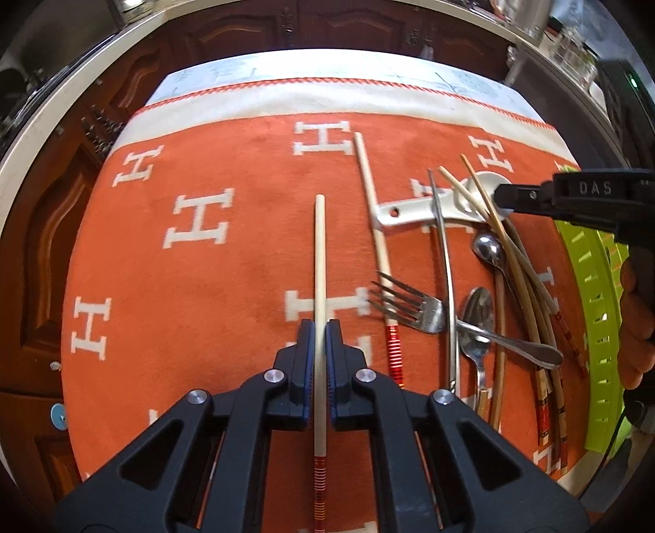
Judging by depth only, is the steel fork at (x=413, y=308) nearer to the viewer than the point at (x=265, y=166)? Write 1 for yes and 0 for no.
1
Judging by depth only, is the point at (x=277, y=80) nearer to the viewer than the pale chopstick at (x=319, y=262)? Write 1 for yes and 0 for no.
0
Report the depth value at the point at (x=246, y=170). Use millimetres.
174 millimetres.
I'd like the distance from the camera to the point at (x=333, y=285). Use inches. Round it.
6 inches.
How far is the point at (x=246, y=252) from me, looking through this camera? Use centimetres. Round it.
15 centimetres.
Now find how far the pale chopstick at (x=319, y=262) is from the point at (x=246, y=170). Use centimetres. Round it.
9 centimetres.
